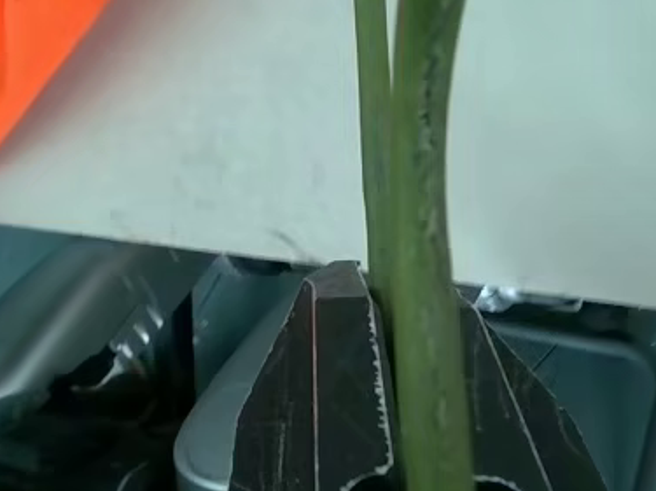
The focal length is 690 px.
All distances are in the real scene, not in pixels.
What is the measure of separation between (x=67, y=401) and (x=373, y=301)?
468 millimetres

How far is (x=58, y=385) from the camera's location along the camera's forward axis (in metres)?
0.488

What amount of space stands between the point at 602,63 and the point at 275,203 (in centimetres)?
9.3

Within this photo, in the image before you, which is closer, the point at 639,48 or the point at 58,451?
the point at 639,48

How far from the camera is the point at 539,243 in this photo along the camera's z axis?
16.4cm

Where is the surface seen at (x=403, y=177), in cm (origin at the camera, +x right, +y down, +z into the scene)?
(0.7, -0.7, 6.6)

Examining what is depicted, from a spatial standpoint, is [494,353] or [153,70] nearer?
[494,353]

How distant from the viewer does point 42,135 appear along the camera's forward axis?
0.236 m

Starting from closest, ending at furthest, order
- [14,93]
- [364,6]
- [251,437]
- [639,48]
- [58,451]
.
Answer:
[251,437] < [364,6] < [639,48] < [14,93] < [58,451]

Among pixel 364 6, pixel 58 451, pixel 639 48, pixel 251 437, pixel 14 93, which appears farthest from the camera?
pixel 58 451

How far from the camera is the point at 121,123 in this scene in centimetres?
22.0

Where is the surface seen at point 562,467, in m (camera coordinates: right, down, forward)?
(0.021, 0.020, 0.060)

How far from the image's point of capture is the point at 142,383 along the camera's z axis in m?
0.552

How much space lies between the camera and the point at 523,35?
0.527 feet

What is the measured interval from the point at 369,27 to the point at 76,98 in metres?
0.153

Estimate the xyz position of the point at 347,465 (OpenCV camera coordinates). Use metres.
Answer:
(0.002, 0.019, 0.059)

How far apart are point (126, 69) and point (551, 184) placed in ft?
0.443

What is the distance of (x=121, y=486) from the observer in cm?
37.6

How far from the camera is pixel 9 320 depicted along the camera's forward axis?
19.59 inches

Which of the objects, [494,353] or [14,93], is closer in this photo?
[494,353]

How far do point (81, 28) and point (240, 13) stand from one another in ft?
0.147

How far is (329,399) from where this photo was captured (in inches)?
2.53

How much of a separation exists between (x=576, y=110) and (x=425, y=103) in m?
0.107
